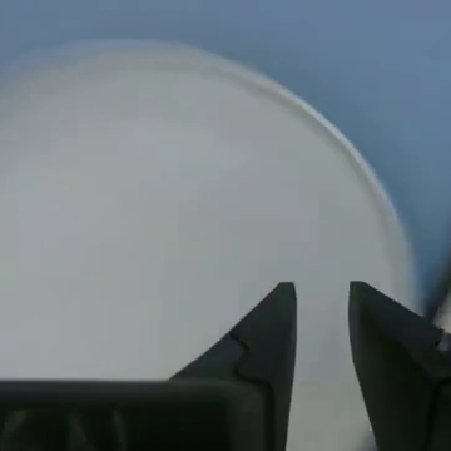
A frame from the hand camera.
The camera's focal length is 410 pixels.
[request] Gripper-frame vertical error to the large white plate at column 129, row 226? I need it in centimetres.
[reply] Go 2.0 centimetres down.
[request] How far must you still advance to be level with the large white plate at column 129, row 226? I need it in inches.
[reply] It's 4.2 inches.
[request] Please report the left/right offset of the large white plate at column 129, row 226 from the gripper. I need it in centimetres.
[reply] I'd say 9.3 centimetres to the left.
